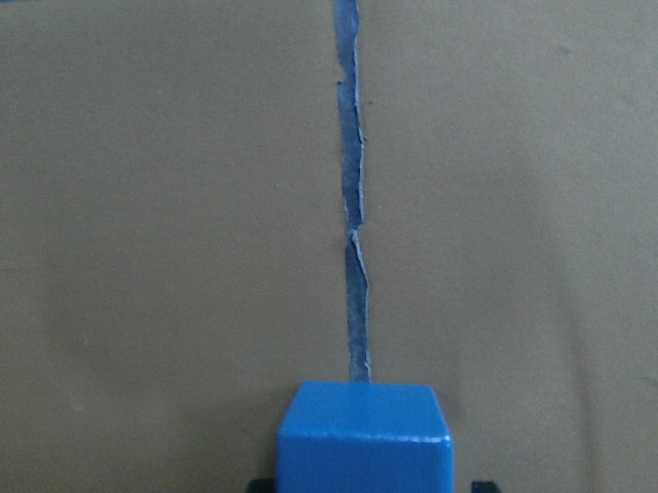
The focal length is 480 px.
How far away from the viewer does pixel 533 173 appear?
0.579ft

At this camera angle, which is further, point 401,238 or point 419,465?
point 401,238

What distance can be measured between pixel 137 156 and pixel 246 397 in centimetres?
10.4

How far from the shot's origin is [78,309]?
191 millimetres

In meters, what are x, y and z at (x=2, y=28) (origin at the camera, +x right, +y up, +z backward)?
(-0.133, 0.088, -0.192)

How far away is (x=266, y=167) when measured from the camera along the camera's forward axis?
0.184 meters

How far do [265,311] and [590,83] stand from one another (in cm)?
14.8

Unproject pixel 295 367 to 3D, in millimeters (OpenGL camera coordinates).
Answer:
(-13, -47, -184)

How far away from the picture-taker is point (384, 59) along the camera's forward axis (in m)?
0.180

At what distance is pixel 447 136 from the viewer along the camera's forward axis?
7.04 inches

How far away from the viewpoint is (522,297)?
177 mm

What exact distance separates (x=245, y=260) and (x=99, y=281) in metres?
0.060

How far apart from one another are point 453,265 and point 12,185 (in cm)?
17.9

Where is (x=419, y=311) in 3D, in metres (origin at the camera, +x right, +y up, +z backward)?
(0.034, -0.025, -0.180)

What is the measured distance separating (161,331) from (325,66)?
12.2 centimetres

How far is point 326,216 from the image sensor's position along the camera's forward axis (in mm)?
183

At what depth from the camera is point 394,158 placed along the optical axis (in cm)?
18.0

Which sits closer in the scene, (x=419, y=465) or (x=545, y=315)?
(x=419, y=465)

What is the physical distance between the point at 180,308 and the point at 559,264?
146mm

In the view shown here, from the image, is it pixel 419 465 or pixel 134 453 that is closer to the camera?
pixel 419 465

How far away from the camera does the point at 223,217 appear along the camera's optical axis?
0.609 ft
